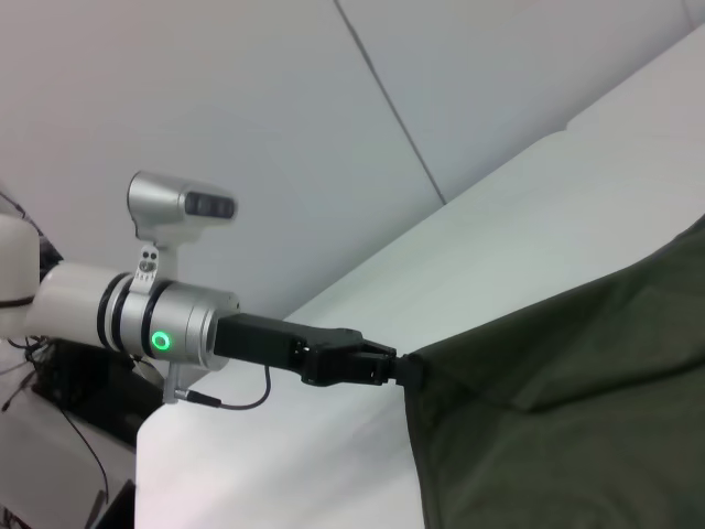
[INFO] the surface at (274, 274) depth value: 79.3 centimeters.
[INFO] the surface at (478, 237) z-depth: 66.8 centimeters.
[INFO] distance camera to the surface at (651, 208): 53.6 centimeters.
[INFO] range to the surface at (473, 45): 77.0 centimeters.
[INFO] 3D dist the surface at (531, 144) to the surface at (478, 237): 22.1 centimeters.
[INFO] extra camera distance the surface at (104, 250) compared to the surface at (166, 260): 27.7 centimeters.
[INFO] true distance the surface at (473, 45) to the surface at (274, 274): 35.1 centimeters.
